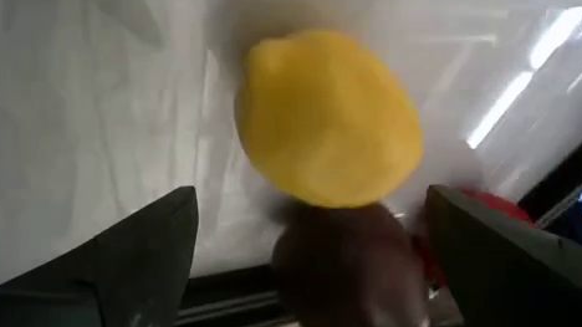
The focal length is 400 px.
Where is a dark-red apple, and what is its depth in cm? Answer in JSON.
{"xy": [351, 272], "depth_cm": 17.4}
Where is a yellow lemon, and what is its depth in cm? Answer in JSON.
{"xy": [330, 116], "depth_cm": 10.4}
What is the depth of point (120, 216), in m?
0.160
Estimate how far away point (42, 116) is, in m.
0.115
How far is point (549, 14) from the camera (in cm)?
15.3
